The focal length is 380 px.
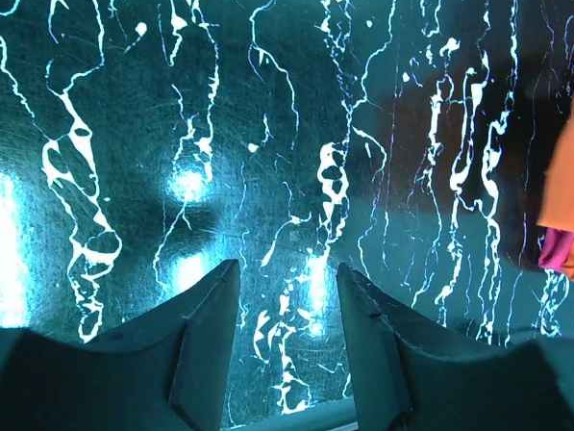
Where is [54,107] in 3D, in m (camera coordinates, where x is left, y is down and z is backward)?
(0.121, -0.056, -0.196)

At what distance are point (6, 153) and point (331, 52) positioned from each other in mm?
202

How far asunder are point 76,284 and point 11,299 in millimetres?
31

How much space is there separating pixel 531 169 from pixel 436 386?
0.389 meters

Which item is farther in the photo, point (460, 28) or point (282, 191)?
point (460, 28)

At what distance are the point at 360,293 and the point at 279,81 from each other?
0.582 ft

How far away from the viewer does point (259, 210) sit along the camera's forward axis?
0.251m

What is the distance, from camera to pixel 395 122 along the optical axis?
0.288m

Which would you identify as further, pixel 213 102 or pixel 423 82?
pixel 423 82

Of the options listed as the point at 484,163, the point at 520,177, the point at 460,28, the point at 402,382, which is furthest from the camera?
the point at 520,177

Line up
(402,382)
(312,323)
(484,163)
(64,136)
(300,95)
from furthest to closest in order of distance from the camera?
(484,163) → (312,323) → (300,95) → (64,136) → (402,382)

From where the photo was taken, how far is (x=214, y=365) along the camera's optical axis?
105 mm

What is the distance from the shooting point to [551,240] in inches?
14.95

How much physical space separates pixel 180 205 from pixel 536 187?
1.145 feet

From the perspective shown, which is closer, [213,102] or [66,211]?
[66,211]

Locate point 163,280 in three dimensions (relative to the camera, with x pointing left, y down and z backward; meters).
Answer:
(0.075, 0.040, -0.230)

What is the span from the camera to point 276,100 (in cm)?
24.6

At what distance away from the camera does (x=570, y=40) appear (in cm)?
36.5

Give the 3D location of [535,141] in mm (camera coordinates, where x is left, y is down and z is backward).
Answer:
(-244, -72, -361)

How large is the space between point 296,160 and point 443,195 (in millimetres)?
143

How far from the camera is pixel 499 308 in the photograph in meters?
0.371

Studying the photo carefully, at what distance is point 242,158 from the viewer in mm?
242

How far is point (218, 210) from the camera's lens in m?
0.239
